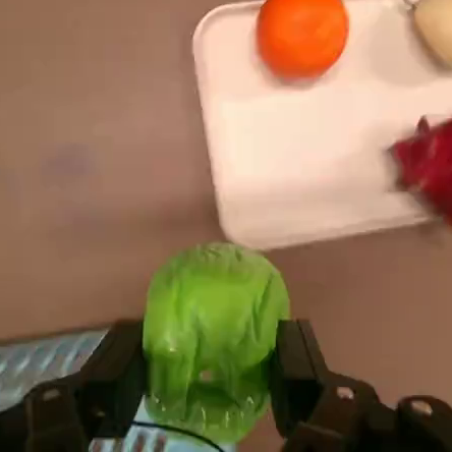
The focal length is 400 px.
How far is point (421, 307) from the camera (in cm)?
40.2
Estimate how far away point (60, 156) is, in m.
0.349
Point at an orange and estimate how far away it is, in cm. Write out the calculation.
Location: (301, 32)
Endpoints: (257, 29), (348, 29)
Apparent size = 348 - 257 = 91 px
Physical size ≈ 7.0 cm
Depth = focal length · physical size / apparent size = 400 · 7.0 / 91 = 30.8 cm
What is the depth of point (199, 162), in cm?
36.2
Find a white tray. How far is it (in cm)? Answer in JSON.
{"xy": [303, 174], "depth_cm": 37.2}
